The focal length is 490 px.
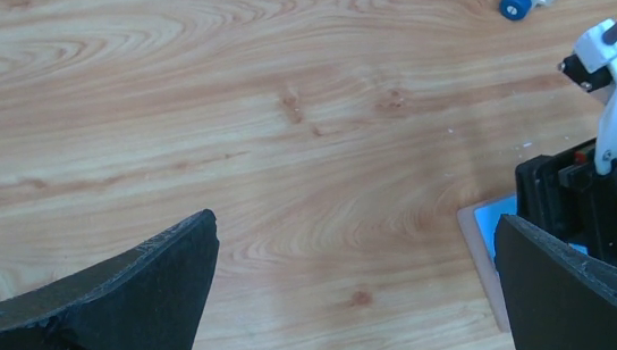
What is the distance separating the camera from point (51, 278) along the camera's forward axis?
15.42 inches

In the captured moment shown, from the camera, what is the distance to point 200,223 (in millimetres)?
138

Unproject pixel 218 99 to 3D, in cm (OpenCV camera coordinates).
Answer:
(-7.5, -6.4, 42.6)

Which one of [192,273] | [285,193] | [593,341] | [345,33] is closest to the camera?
[593,341]

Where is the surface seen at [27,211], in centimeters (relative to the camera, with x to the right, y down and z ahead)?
(-21.6, 2.8, 40.4)

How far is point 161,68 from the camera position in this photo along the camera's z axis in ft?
1.422

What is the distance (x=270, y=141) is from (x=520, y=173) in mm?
215

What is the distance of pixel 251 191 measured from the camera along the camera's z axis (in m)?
0.407

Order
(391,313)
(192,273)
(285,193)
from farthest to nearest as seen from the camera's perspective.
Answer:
(285,193) → (391,313) → (192,273)

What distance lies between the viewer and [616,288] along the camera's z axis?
8.6 cm

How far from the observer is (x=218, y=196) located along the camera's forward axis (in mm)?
406

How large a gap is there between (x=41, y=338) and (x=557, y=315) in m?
0.095

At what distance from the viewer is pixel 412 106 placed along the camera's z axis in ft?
1.391

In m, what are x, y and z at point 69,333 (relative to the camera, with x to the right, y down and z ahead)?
(-0.035, 0.024, 0.077)

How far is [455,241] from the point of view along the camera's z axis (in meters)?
0.395

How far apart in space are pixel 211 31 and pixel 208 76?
1.72 inches

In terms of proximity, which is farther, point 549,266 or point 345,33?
point 345,33

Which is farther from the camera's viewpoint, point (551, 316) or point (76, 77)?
point (76, 77)

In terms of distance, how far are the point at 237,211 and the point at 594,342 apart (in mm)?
336

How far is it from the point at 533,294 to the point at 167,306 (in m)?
0.086

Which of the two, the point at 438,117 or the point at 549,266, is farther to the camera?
the point at 438,117

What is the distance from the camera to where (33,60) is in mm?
435

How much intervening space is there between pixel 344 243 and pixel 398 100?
5.27 inches
